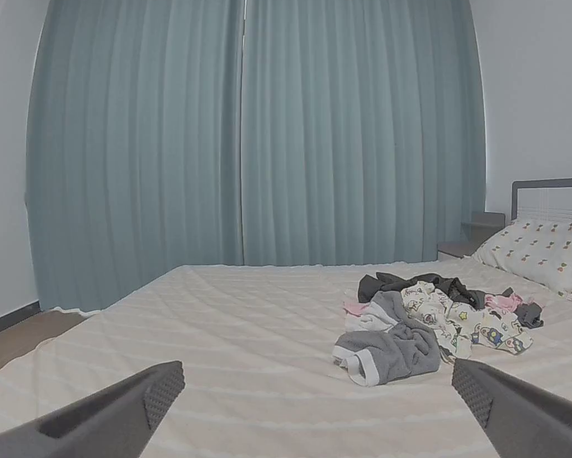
Prompt: What distance is pixel (x=308, y=263) from the camera at?
Response: 1.77m.

Prompt: how far pixel (x=308, y=263) from pixel (x=285, y=214)
Response: 0.34m.

Prompt: Between pixel (x=214, y=230) and pixel (x=136, y=82), what's the distance?
Response: 1.11m.

Prompt: Range to pixel (x=183, y=60)?
Response: 1.64m.

Prompt: Depth reading at pixel (x=285, y=214)?
Response: 1.75m.

Prompt: Estimate how far pixel (x=477, y=171) lies from pixel (x=183, y=60) in the physical scene.
Response: 2.12m.

